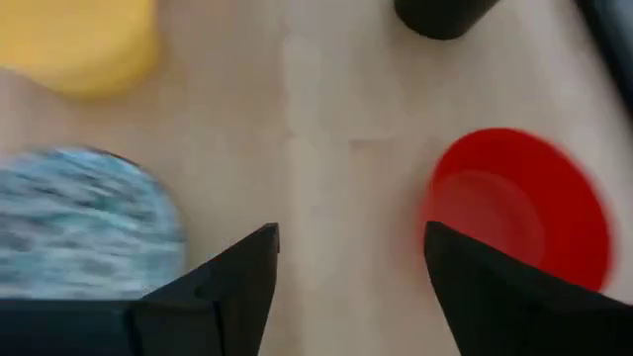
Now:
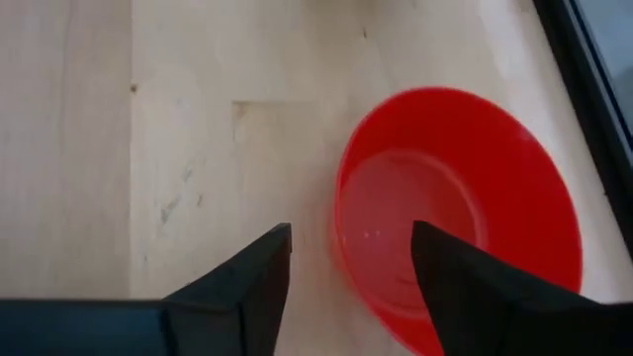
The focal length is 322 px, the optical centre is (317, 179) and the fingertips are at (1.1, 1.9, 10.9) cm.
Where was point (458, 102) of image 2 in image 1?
[515, 139]
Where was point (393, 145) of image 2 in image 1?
[468, 168]
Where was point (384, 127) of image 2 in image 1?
[460, 156]
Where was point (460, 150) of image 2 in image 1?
[519, 171]
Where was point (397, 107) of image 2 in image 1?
[469, 142]
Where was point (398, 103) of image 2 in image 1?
[470, 140]
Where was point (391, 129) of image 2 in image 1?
[465, 157]
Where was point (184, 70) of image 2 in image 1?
[318, 121]
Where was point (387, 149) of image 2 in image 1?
[463, 171]
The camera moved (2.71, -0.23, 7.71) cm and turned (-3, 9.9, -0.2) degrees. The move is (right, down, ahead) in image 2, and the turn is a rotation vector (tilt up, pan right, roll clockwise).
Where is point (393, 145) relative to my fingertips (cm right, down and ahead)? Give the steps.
In image 1: (468, 168)
Lens distortion: small, but the shift is too small to rely on once the turn is undone
Depth by eye ≈ 17.4 cm
Right of the camera = (x - centre x) × depth / focal length = (393 - 317) × 17.4 / 322 = 4.1 cm
Down from the camera = (y - centre y) × depth / focal length = (145 - 179) × 17.4 / 322 = -1.8 cm
Offset = (right, down, depth) - fingertips = (4.1, -1.8, 17.4) - (1.1, 1.9, 10.9) = (3.0, -3.7, 6.5) cm
Between the fingers? no
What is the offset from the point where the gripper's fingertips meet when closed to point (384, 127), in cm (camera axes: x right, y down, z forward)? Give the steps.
In image 1: (460, 156)
Lens distortion: small, but the shift is too small to rely on once the turn is undone
Depth by eye ≈ 15.4 cm
Right of the camera = (x - centre x) × depth / focal length = (384 - 317) × 15.4 / 322 = 3.2 cm
Down from the camera = (y - centre y) × depth / focal length = (127 - 179) × 15.4 / 322 = -2.5 cm
Offset = (right, down, depth) - fingertips = (3.2, -2.5, 15.4) - (1.1, 1.9, 10.9) = (2.1, -4.4, 4.5) cm
Between the fingers? no
